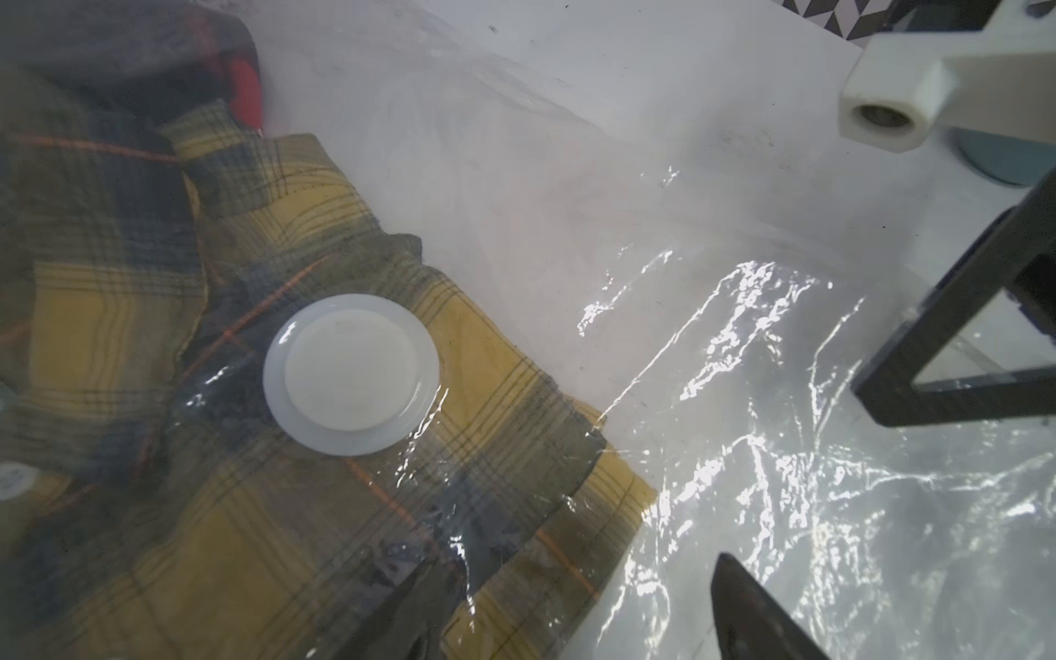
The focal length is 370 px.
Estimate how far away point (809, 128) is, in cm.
25.7
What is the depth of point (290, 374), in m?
0.135
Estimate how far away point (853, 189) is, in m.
0.236
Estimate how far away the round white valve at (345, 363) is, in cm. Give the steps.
Actual span: about 6.2 cm
Edge pixels: (314, 301), (387, 447)
Apparent span = sqrt((387 - 314)^2 + (447 - 301)^2) = 163 px
Depth = focal length * actual span / apparent span = 370 * 6.2 / 163 = 14.1 cm
